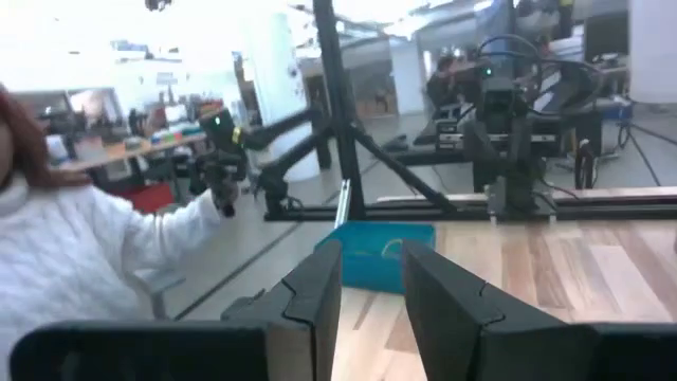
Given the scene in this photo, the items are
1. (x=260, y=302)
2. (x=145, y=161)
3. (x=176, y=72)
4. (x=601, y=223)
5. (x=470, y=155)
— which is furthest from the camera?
(x=176, y=72)

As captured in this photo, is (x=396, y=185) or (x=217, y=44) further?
(x=217, y=44)

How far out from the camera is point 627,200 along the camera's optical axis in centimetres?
66.4

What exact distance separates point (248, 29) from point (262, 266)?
7.857 ft

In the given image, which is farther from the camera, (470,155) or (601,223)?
(601,223)

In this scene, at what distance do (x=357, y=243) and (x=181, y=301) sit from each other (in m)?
2.035

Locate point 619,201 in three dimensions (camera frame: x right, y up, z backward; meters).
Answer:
(0.542, -0.018, -0.665)

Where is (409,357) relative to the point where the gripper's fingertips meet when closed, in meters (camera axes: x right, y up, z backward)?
(0.071, -0.177, -0.298)

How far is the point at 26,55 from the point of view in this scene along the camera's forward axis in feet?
11.571

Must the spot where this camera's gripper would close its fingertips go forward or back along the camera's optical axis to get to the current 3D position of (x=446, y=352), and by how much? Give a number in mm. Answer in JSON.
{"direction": "back", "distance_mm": 36}

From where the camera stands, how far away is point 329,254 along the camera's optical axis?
0.093 m

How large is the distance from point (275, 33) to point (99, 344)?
12.797ft

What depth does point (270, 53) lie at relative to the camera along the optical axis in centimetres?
355.0

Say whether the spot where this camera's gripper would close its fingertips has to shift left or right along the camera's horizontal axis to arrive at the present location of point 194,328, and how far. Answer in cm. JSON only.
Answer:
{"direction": "left", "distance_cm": 2.6}

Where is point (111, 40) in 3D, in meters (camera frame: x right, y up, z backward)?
(-2.683, 1.771, -3.989)

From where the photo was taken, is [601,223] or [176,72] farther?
[176,72]

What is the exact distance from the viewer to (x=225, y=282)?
2427mm

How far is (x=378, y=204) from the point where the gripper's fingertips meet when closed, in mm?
768

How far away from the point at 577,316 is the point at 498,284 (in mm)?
107

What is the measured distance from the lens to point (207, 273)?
2614 mm

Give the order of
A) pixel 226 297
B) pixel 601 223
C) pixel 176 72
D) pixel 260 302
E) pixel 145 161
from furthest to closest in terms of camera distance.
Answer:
pixel 176 72 → pixel 145 161 → pixel 226 297 → pixel 601 223 → pixel 260 302

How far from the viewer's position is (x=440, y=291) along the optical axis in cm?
7.5

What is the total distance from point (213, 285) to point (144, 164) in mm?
1822

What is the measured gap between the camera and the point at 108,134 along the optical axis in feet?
9.918

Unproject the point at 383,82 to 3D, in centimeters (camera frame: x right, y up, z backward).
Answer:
(48.6, 126.5, -395.2)

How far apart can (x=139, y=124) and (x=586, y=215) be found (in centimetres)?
391.5

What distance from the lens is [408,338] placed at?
436 millimetres
